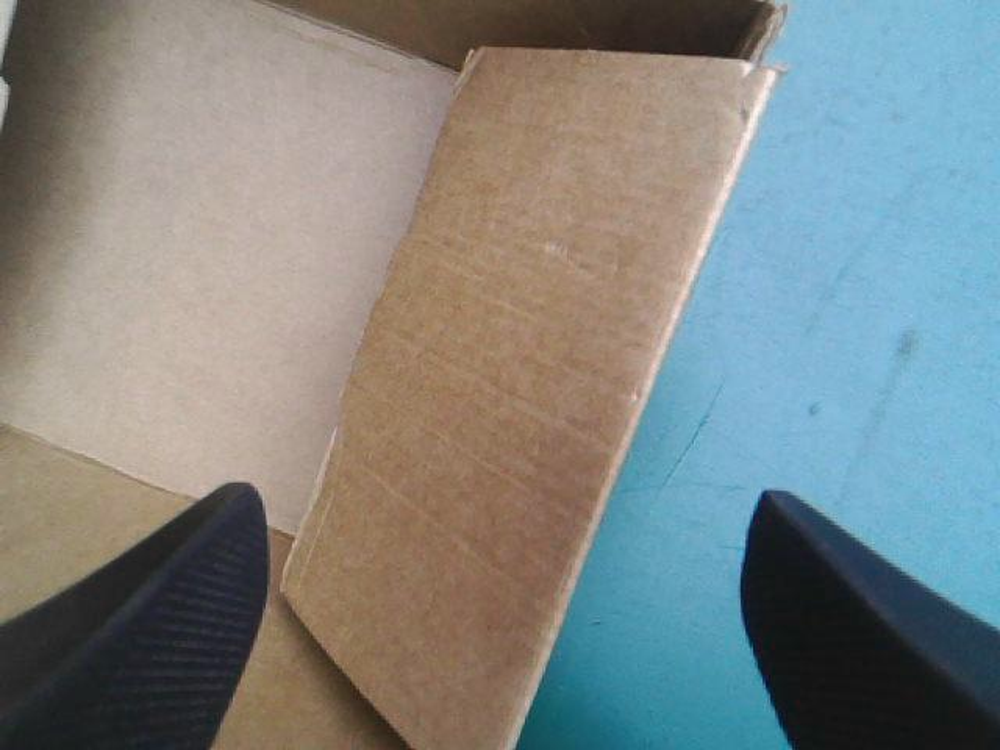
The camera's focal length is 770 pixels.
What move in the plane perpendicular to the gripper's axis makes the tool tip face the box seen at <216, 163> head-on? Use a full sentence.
In the wrist camera view, aligning the jaws with the box seen at <216, 163> takes a move of 10.3 centimetres to the left and 3.4 centimetres up.

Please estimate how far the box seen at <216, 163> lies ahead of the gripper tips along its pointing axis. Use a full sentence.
The approach depth from the fingertips to the box seen at <216, 163> is about 17.9 centimetres.

